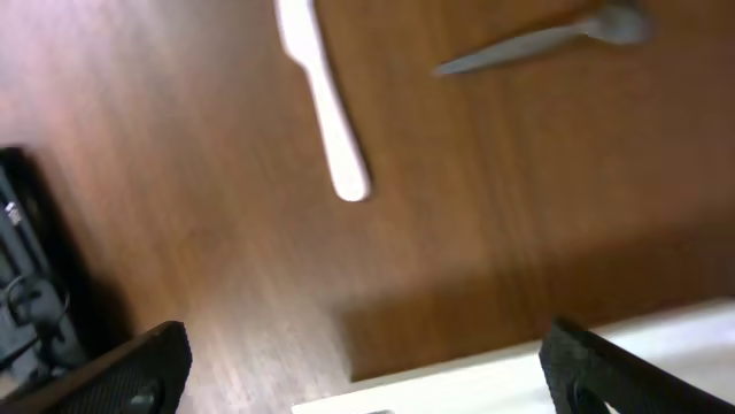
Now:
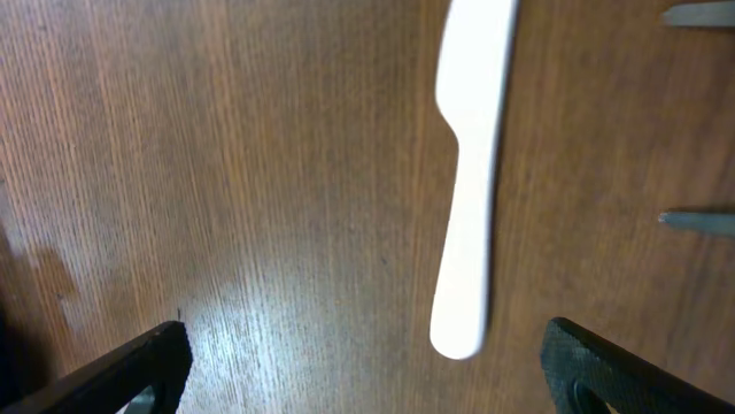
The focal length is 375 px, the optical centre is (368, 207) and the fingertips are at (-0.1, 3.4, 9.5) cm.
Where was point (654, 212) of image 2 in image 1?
[428, 72]
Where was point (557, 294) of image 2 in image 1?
[401, 142]
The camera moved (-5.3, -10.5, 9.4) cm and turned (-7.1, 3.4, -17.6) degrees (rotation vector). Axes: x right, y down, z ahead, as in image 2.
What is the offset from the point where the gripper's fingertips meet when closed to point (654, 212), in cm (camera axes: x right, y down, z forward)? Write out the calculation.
Same point in image 1: (428, 72)
Lens distortion: small
With the camera's turn undone = (428, 72) rotated by (7.1, -3.4, 17.6) degrees = (455, 42)
Parallax in x = 455 - 654 = -199 px
Pixels from centre = 455 - 368 = 87 px
Depth = (focal length * move right - pixels from centre * move ahead) / parallax = (375 * (-5.3) - 87 * 9.4) / (-199) = (-1987.5 - 817.8) / (-199) = -2805.3 / (-199) = 14.1 cm
Right of the camera = (x - centre x) * depth / focal length = (654 - 368) * 14.1 / 375 = 10.8 cm
Down from the camera = (y - centre y) * depth / focal length = (212 - 207) * 14.1 / 375 = 0.2 cm
From the fingertips = (right, down, depth) - fingertips = (10.8, 0.2, 14.1) - (-0.1, 3.4, 9.5) = (10.9, -3.2, 4.6) cm
Would the fingertips close on that exact spot? no
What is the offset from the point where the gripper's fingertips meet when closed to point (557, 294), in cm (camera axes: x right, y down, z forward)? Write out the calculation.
Same point in image 1: (401, 142)
Lens distortion: small
With the camera's turn undone = (401, 142) rotated by (7.1, -3.4, 17.6) degrees = (405, 104)
Parallax in y = 104 - 294 = -190 px
Pixels from centre = 104 - 207 = -103 px
Depth = (focal length * move down - pixels from centre * move ahead) / parallax = (375 * (-10.5) - (-103) * 9.4) / (-190) = (-3937.5 - (-968.2)) / (-190) = -2969.3 / (-190) = 15.6 cm
Right of the camera: about 8.0 cm
Down from the camera: about 3.7 cm
From the fingertips = (right, down, depth) - fingertips = (8.0, 3.7, 15.6) - (-0.1, 3.4, 9.5) = (8.1, 0.3, 6.1) cm
Would the fingertips close on that exact spot? no
